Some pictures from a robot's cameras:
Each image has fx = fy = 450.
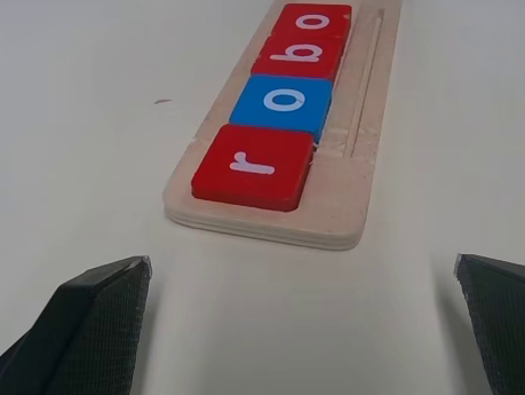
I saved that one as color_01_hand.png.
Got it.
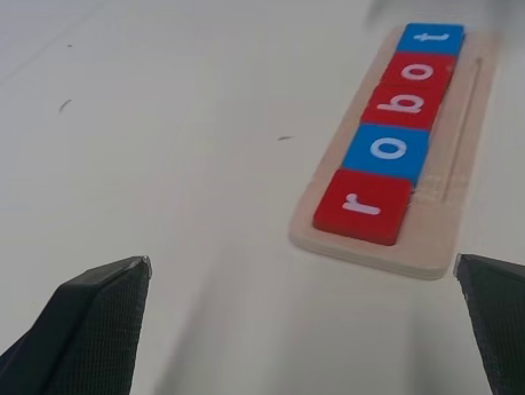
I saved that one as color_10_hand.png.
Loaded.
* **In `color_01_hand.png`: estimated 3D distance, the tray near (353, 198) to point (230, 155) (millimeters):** 39
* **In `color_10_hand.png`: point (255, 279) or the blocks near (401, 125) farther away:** blocks near (401, 125)
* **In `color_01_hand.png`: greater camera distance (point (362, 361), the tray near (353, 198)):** tray near (353, 198)
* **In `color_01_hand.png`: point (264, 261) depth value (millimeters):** 124
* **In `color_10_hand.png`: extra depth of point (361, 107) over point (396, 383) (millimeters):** 93
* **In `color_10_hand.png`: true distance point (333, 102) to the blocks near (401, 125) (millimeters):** 48
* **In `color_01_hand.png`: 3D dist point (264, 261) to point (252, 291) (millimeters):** 10
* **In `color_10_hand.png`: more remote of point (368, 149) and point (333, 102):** point (333, 102)
